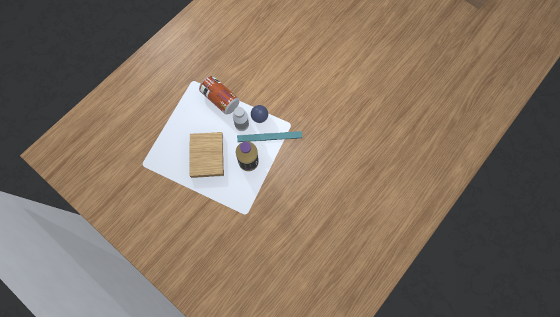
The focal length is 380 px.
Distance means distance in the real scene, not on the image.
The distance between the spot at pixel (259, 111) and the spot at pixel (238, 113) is 0.081 m.
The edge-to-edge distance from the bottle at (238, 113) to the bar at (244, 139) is 0.015 m.
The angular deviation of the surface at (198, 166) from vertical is 90°.
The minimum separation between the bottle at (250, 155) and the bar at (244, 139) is 0.035 m.
